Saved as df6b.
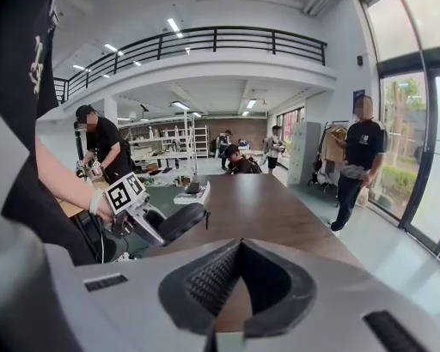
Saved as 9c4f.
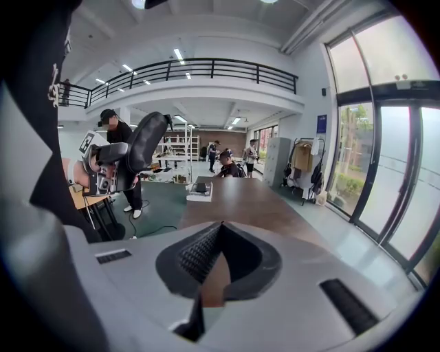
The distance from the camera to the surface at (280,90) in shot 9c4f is 2358 millimetres.
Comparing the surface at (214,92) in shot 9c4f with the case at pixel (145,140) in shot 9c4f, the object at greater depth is the surface at (214,92) in shot 9c4f.
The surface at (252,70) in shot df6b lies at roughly 2123 millimetres from the camera.
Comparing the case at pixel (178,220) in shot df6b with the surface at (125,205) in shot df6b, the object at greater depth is the case at pixel (178,220) in shot df6b.
